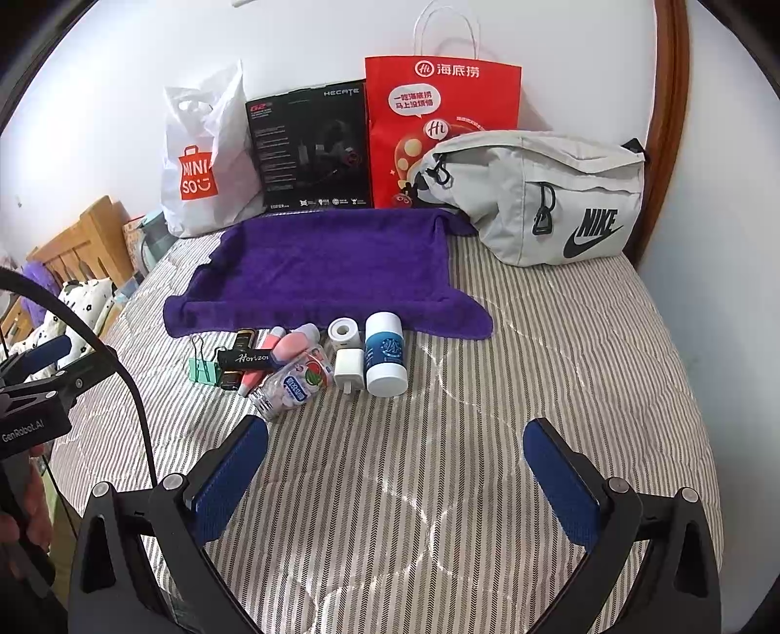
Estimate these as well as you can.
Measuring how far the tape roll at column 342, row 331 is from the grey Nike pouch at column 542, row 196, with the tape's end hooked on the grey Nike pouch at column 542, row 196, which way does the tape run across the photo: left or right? left
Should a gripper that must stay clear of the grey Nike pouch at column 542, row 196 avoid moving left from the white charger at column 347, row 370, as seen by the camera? no
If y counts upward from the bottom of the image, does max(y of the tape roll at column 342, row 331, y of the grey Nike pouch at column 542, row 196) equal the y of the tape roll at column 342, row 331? no
